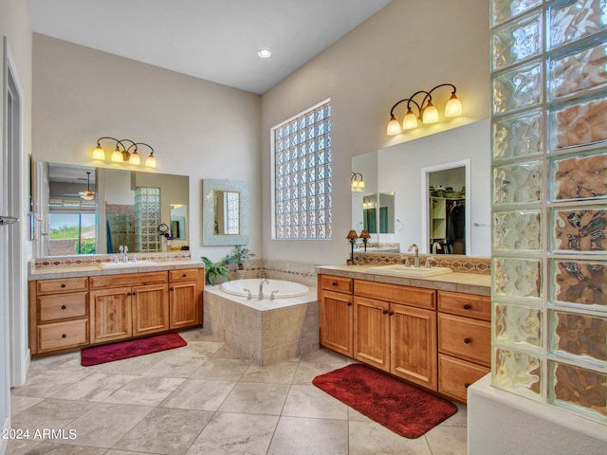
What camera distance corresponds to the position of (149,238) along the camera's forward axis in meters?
4.03

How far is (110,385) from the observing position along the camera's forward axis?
2445 millimetres

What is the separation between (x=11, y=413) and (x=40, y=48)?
3.44 m

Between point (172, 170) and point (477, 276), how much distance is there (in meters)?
3.64

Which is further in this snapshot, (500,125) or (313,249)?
(313,249)

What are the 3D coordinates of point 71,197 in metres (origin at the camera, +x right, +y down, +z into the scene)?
(-2.53, -0.33, 3.57)

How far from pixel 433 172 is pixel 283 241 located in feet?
7.75

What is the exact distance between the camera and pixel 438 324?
2.17m

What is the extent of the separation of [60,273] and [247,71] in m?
3.16

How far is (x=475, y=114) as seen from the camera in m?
2.48

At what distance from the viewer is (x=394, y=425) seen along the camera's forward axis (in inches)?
75.2

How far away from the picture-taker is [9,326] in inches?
94.8

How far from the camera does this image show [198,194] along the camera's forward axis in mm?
4414

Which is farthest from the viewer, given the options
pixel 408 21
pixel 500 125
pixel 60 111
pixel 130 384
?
pixel 60 111

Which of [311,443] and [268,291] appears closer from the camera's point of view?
[311,443]

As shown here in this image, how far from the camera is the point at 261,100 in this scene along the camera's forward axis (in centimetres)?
499

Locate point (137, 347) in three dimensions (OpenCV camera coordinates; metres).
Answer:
(-1.63, 1.18, 3.22)

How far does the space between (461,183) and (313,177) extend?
1.97 m

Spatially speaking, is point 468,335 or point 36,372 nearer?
point 468,335

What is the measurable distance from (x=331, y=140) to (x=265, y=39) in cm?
131

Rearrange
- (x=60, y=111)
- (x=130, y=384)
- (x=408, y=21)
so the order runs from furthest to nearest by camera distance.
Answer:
(x=60, y=111) → (x=408, y=21) → (x=130, y=384)

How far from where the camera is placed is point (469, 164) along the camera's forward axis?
8.22ft

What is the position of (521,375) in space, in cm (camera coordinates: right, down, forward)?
(76, 52, 114)
